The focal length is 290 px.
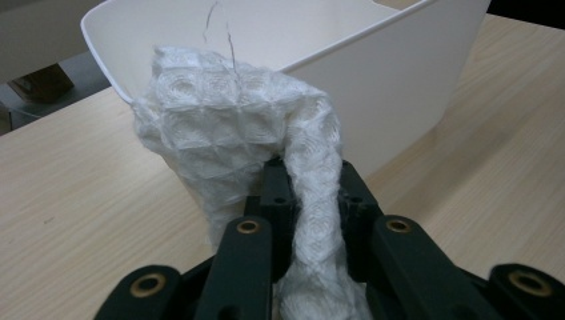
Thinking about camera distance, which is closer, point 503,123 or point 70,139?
point 503,123

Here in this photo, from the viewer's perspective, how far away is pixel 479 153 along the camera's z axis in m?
0.26

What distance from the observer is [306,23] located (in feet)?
1.09

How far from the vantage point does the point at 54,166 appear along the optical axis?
1.069 feet

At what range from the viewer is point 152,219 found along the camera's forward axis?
0.854 ft

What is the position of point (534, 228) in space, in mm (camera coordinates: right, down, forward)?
(185, 50, 210)

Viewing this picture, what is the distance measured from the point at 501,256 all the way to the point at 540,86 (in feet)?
0.73

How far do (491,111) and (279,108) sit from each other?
0.983 feet

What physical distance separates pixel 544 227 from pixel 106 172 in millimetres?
396

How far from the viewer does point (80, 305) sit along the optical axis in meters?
0.21

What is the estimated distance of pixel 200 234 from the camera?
0.797ft

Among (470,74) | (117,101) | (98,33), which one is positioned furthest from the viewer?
(117,101)

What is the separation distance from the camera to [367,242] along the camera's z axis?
7.8cm

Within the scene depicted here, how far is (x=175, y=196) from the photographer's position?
274 mm

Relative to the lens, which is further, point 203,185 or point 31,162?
point 31,162

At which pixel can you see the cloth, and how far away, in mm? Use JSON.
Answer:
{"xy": [228, 113], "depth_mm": 88}

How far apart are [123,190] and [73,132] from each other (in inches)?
5.83

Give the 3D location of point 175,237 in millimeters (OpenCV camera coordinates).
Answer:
(-91, 66, 245)
